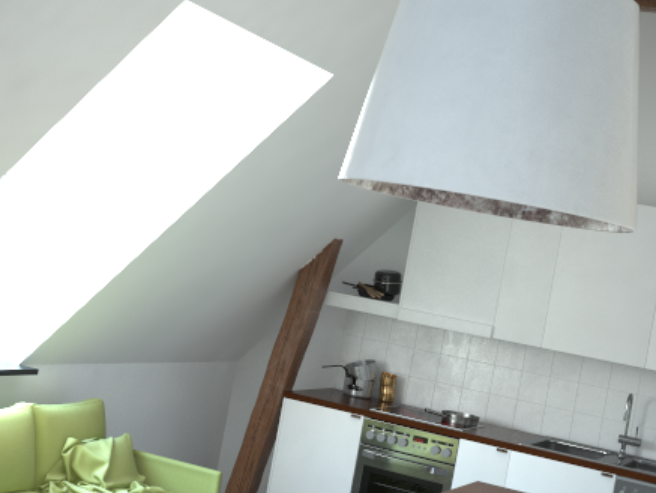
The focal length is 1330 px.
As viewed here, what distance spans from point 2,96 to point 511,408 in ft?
14.8

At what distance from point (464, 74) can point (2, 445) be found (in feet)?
12.4

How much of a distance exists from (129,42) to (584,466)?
378 cm

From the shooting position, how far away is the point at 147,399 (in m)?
7.91

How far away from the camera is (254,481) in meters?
8.20

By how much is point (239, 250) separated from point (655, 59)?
2.83 metres

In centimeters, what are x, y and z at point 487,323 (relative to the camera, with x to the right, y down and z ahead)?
(93, 45, 783)

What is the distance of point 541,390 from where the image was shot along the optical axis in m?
8.14

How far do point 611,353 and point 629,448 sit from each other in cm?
72

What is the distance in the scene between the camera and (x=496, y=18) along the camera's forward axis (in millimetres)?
2823

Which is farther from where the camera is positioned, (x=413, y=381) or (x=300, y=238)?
(x=413, y=381)

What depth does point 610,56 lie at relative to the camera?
288cm

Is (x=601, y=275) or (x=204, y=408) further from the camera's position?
(x=204, y=408)

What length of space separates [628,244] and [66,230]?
3144 mm

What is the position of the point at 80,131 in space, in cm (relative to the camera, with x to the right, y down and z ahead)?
(-123, -57, 662)

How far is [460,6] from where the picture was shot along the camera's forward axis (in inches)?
113

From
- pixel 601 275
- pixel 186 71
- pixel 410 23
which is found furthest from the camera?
pixel 601 275

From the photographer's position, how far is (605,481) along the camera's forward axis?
7.22 m

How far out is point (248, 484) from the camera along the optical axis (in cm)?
816

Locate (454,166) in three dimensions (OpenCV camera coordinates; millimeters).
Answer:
(264, -168, 2779)

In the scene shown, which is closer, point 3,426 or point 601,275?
point 3,426

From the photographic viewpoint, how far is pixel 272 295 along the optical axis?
8237 millimetres

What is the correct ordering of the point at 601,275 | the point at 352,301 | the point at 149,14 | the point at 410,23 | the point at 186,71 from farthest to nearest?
the point at 352,301
the point at 601,275
the point at 186,71
the point at 149,14
the point at 410,23
